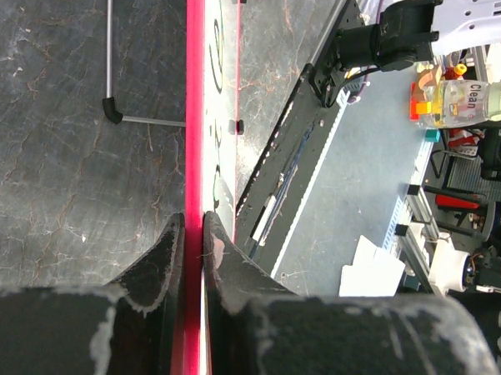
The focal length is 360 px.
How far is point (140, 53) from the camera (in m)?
0.349
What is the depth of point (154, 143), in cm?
36.9
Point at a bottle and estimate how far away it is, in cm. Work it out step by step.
Position in the image: (469, 103)
Endpoints: (480, 81), (483, 121)
Size in pixels = √((483 − 480)² + (121 − 81)²) = 40 px
Actual size ≈ 9.2 cm
Distance from the camera = focal length × actual size / size in pixels = 360 × 9.2 / 40 = 82.8 cm
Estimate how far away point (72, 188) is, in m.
0.315
